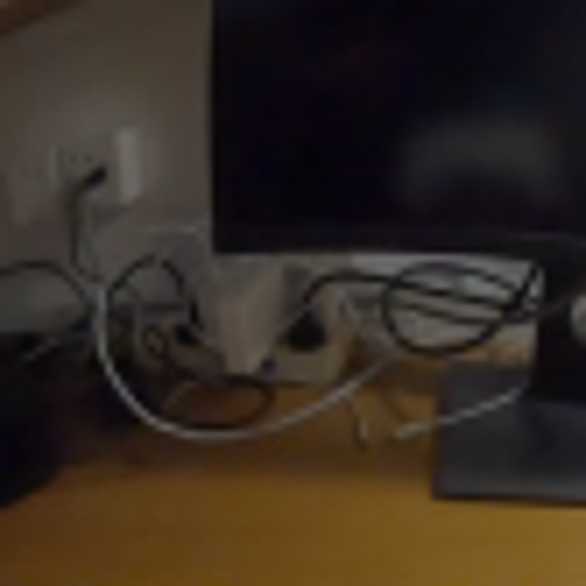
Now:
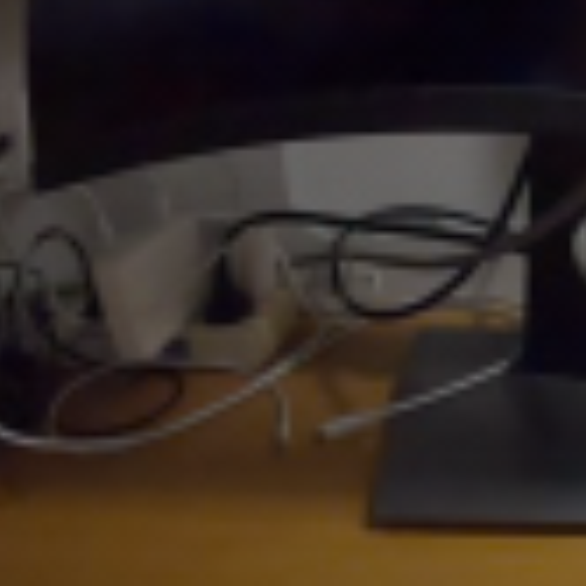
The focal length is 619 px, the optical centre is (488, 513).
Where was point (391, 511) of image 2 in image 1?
[446, 488]
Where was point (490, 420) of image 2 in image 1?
[509, 431]
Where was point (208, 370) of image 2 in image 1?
[290, 383]
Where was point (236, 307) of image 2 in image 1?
[312, 336]
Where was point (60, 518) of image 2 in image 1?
[193, 488]
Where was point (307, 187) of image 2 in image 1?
hidden
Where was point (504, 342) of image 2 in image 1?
[515, 376]
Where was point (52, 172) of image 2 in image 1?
[232, 241]
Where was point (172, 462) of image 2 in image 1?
[280, 451]
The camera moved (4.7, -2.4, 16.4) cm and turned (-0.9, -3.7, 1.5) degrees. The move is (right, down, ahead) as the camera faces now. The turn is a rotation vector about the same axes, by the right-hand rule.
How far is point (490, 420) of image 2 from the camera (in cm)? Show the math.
Match in image 1: (509, 431)
Lens distortion: small
Corrected for the turn = (509, 431) rotated by (0.9, 3.7, -1.5) degrees = (547, 420)
Parallax in x = 547 − 490 = 57 px
Pixels from centre = 547 − 488 = 59 px
Depth = (focal length × move right − pixels from centre × move ahead) ÷ parallax = (619 × 4.7 − 59 × 16.4) ÷ 57 = (2909.3 − 967.6) ÷ 57 = 1941.7 ÷ 57 = 34.1 cm
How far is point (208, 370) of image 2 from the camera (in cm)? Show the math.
Match in image 1: (290, 383)
Lens distortion: too large to triangulate
Depth by eye ≈ 41.3 cm
